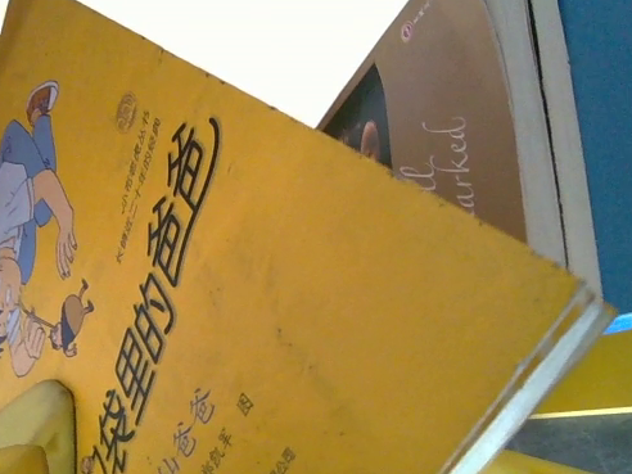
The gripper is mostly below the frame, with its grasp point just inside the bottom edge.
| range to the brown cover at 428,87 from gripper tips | 176 millimetres |
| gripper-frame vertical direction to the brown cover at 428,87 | up |
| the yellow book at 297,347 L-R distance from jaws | 6 millimetres right |
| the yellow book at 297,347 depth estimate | 80 millimetres |
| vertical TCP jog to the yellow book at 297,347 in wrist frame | 28 millimetres up |
